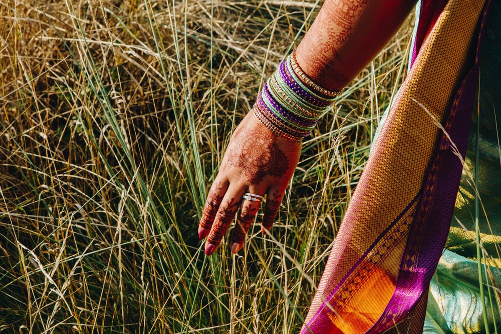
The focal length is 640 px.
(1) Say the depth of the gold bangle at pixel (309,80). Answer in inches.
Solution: 26.6 in
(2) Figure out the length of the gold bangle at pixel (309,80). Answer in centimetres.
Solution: 6.4 cm
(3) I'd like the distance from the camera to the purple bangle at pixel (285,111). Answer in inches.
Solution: 27.3 in
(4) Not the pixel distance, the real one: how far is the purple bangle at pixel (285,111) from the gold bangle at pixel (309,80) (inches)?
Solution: 1.7 in
